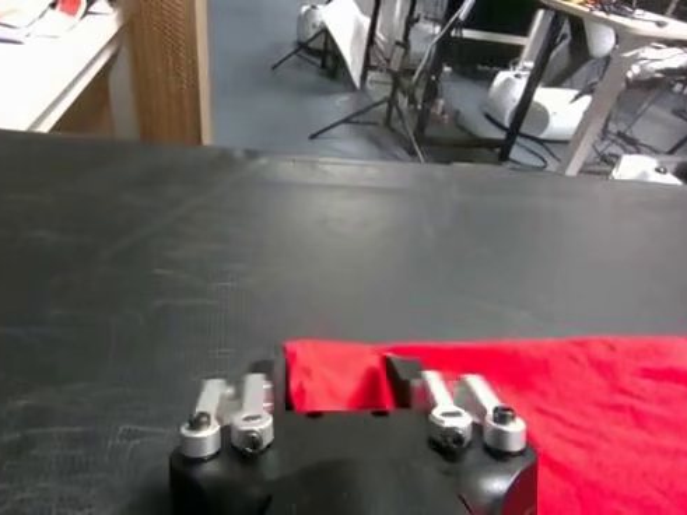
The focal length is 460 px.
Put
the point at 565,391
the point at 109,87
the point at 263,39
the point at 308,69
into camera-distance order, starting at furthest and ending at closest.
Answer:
the point at 263,39, the point at 308,69, the point at 109,87, the point at 565,391

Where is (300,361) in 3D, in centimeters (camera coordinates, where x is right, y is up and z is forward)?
(-2.1, -5.0, 22.0)

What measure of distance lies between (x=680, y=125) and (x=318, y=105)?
2.47 metres

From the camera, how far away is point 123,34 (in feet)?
2.48

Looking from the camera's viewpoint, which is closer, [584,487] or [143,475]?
[143,475]

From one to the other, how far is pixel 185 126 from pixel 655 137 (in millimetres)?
3119

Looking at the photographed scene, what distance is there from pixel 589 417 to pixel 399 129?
2.37 meters

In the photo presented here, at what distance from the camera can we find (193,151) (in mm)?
371

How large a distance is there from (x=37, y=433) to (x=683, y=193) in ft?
1.82

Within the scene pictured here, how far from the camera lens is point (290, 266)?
0.931 feet

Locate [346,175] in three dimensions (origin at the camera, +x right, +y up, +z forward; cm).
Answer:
(0.2, 6.8, 38.2)

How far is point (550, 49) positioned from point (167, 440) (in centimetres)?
234.8

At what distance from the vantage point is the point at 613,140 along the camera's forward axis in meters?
2.84

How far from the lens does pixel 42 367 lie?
7.89 inches

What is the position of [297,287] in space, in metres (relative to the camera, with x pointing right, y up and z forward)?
(-0.028, -0.018, 0.271)

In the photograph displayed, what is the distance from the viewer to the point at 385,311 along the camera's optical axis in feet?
0.88

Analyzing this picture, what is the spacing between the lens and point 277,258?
0.944ft

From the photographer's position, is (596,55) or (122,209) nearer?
(122,209)

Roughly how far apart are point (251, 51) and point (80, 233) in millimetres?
3343

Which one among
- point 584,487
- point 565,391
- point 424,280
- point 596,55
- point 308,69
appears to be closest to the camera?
point 584,487

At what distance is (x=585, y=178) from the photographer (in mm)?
453

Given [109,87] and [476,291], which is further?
[109,87]

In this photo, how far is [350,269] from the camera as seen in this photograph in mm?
291
